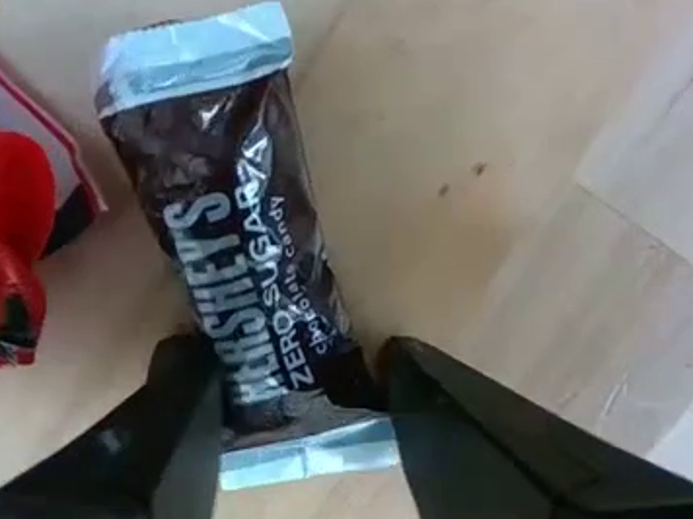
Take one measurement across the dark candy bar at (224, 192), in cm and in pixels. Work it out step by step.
Real size ≈ 6.3 cm
Edges: (181, 23), (286, 437)
Size in pixels = √((286 - 181)² + (437 - 23)²) = 427 px
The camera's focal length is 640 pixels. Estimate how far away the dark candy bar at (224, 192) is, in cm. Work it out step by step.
Depth = focal length × real size / size in pixels = 640 × 6.3 / 427 = 9.4 cm
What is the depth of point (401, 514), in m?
0.11
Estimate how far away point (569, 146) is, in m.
0.10
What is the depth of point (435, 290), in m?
0.11
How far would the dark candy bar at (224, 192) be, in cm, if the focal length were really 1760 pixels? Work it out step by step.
Depth = focal length × real size / size in pixels = 1760 × 6.3 / 427 = 26.0 cm
